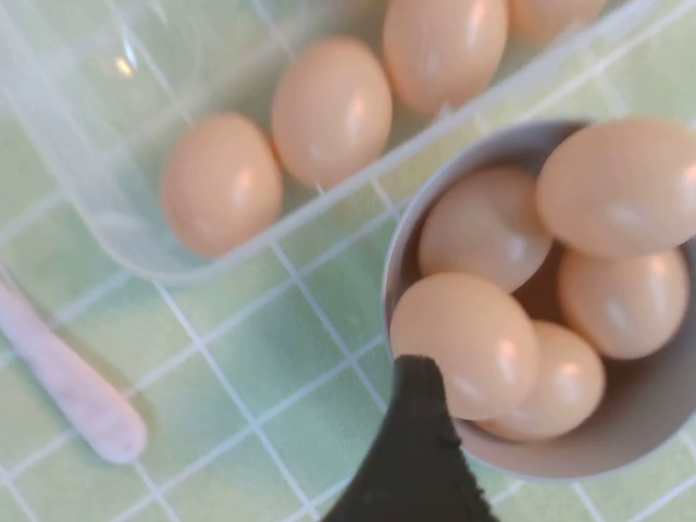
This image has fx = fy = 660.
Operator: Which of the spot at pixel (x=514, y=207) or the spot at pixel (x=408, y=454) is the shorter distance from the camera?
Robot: The spot at pixel (x=408, y=454)
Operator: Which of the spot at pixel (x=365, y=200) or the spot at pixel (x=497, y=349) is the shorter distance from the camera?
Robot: The spot at pixel (x=497, y=349)
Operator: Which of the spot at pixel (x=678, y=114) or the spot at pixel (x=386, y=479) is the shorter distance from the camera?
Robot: The spot at pixel (x=386, y=479)
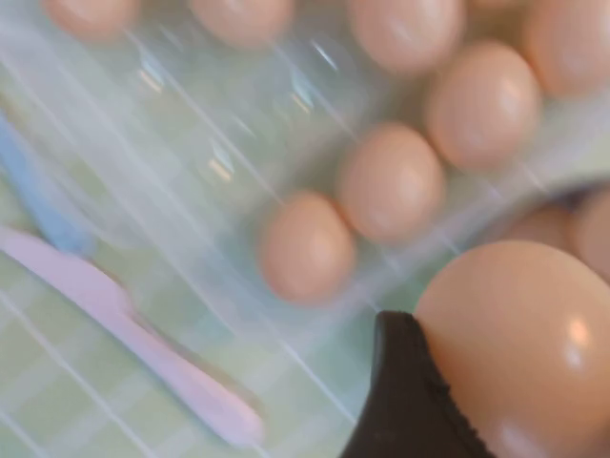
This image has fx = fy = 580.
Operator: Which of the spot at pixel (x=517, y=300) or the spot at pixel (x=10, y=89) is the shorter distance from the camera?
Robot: The spot at pixel (x=517, y=300)
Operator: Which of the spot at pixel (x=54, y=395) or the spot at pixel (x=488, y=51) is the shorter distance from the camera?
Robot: The spot at pixel (x=488, y=51)
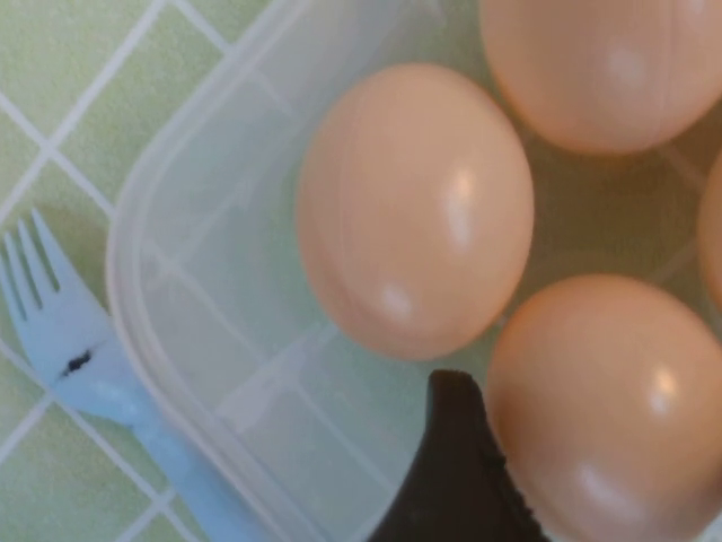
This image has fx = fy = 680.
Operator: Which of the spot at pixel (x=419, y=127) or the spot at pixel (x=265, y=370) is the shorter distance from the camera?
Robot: The spot at pixel (x=419, y=127)
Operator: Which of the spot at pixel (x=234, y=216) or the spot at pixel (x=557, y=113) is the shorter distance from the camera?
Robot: The spot at pixel (x=557, y=113)
